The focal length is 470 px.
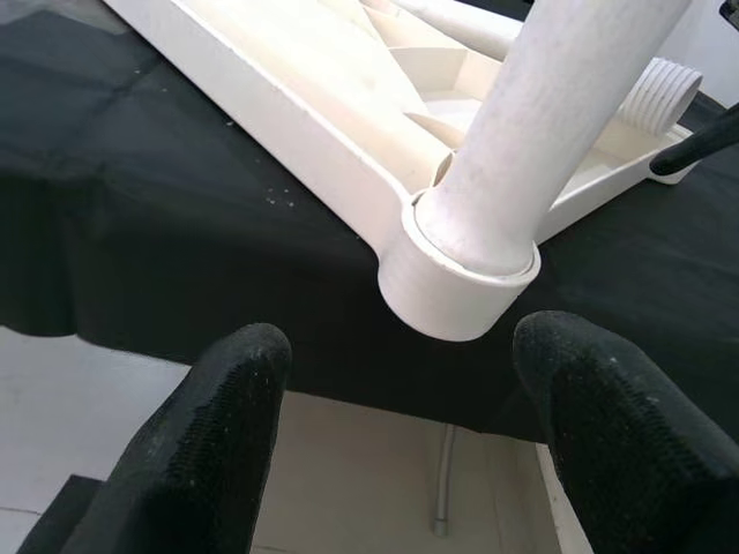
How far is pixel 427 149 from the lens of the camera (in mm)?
189

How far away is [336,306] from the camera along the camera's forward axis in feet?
0.68

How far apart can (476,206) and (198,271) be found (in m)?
0.12

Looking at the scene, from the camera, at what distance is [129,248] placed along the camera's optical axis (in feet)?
0.64

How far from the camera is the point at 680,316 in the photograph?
0.750 feet

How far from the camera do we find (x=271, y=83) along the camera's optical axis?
0.20m

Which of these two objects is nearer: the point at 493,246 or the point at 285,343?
the point at 285,343

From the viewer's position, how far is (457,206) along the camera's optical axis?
0.499 feet

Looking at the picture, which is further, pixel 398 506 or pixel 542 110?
pixel 398 506

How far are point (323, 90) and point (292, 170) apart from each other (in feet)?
0.13

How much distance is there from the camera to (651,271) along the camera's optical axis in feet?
0.81

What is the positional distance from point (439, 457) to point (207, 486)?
2.906 ft

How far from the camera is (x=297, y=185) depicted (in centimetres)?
21.1

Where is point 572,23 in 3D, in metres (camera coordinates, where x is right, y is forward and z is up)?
(0.048, 0.116, 0.062)

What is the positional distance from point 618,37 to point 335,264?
0.12 metres

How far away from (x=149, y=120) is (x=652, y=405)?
22.3 cm

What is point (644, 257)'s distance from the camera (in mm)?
254

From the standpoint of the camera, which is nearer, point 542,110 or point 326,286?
point 542,110

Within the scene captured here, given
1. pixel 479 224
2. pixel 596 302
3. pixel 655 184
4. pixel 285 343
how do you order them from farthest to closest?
pixel 655 184
pixel 596 302
pixel 479 224
pixel 285 343

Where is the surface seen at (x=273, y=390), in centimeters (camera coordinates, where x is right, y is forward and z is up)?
(-1.9, 8.8, -2.1)

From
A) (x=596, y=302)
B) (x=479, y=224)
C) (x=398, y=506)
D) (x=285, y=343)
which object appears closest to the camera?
(x=285, y=343)

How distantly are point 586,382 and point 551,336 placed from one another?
0.01 metres

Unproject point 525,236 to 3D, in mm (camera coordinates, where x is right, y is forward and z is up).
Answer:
(49, 155, 13)
